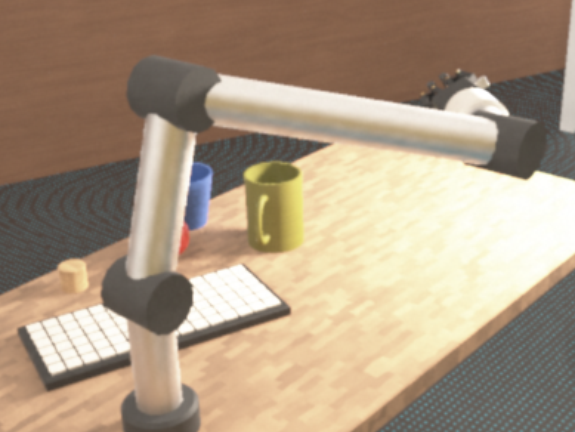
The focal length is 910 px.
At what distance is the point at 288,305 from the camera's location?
1106mm

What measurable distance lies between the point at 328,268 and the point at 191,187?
0.234 m

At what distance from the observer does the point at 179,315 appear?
850 millimetres

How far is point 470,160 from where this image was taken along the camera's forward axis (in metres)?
0.893

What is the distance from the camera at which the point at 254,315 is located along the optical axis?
1.087 metres

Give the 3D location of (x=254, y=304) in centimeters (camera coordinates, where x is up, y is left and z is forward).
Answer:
(-10.7, 4.0, 110.6)

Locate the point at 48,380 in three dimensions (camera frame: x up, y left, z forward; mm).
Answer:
(-177, 258, 981)

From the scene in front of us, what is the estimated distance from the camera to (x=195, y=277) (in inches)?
46.31

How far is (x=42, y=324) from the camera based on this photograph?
3.559 feet

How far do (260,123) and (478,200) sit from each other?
65.4 cm

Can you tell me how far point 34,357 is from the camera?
1.023 meters

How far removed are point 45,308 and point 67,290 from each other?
4.1 cm

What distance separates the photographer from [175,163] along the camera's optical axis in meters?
0.809

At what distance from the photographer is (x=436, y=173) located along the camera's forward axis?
1.491 meters

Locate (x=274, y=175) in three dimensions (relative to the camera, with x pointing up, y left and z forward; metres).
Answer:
(0.058, 0.019, 1.291)

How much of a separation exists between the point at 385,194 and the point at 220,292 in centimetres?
39.5

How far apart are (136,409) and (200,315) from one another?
0.205m

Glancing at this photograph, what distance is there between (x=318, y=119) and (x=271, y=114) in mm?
45
